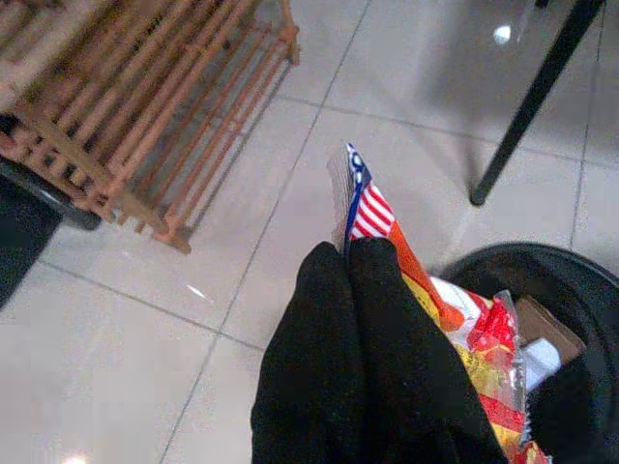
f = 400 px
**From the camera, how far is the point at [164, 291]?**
76.2 cm, roughly.

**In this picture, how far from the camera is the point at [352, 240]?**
The camera is 9.4 cm from the point at [352, 240].

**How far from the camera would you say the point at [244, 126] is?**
Somewhere near 90.5 cm.

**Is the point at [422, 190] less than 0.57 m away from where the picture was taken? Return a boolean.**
false

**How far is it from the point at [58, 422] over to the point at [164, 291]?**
It's about 28.7 cm.

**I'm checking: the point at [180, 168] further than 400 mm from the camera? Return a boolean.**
true

